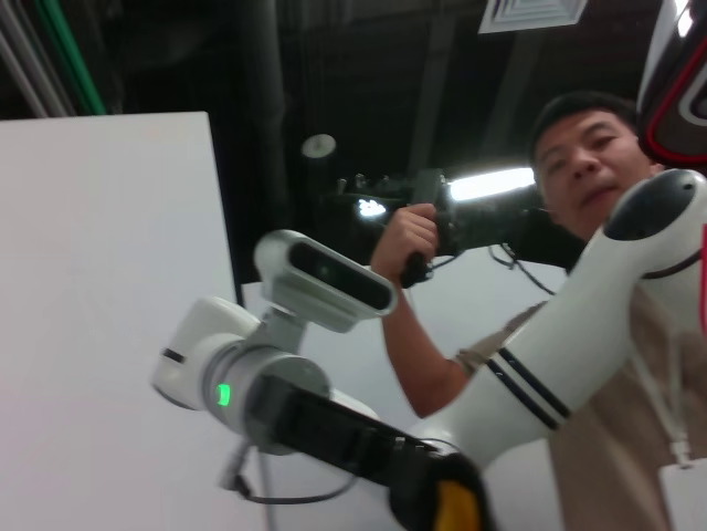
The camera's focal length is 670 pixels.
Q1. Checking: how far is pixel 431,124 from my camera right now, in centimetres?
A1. 396.1 cm

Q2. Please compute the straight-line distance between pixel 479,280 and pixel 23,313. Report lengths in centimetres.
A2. 103.2 cm

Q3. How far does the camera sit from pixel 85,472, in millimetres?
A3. 752 mm

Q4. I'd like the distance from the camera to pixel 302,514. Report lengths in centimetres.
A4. 129.4 cm

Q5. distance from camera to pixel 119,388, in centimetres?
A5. 80.0 cm

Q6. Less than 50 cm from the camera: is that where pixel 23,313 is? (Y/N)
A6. N

